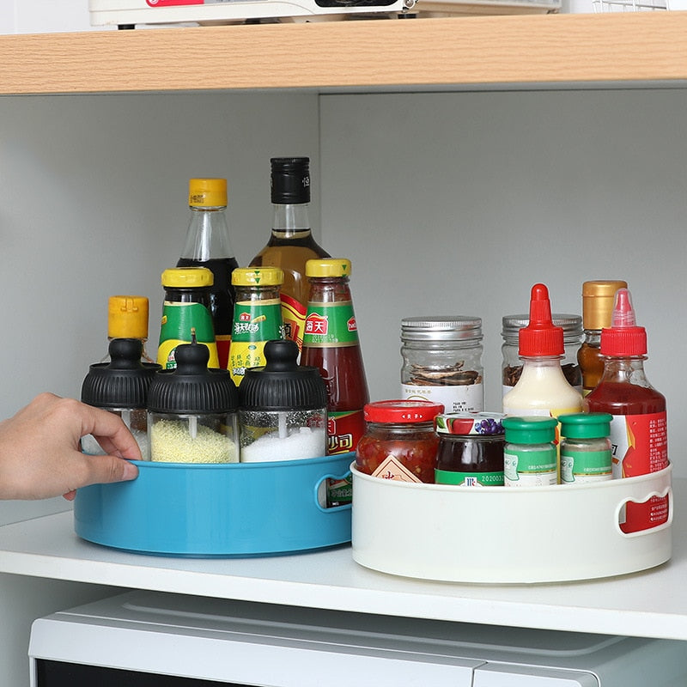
Q: Say how far the blue rotating tray at (218, 507) is from the plastic storage container at (507, 530). Round it. Reply in plain English.
A: About 1 foot.
Q: i wonder if the sauce bottle with red cap at (631, 412) is wider than 0.1 feet
Yes or no?
A: yes
Q: 0.3 feet wide hole, the spice shaker at (192, 410) pass or not
Yes or no?
A: yes
Q: The blue rotating tray is how far from the camera? Round it. Reply in plain English.
A: Depth: 5 feet.
